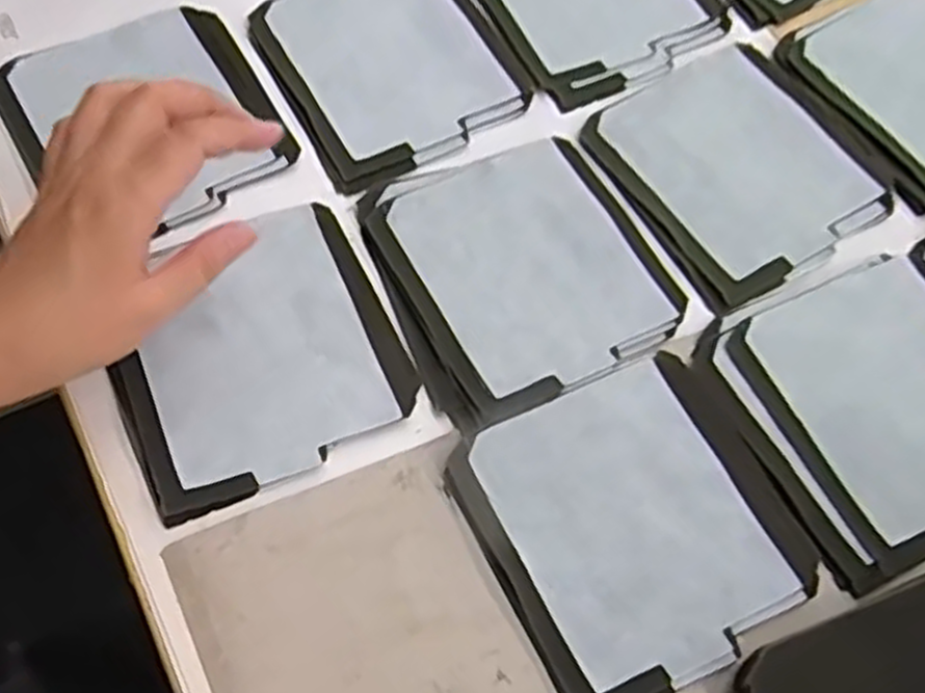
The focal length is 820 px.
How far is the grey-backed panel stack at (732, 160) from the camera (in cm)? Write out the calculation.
Edge pixels: (663, 77), (815, 255)
True span ≈ 12.8 cm
Span in pixels = √((815 - 663)² + (255 - 77)²) = 234 px
Depth = focal length × true span / span in pixels = 820 × 12.8 / 234 = 44.9 cm
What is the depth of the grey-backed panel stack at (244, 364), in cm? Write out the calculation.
Edge pixels: (127, 430), (378, 298)
True span ≈ 13.7 cm
Span in pixels = √((378 - 127)² + (430 - 298)²) = 284 px
Depth = focal length × true span / span in pixels = 820 × 13.7 / 284 = 39.6 cm
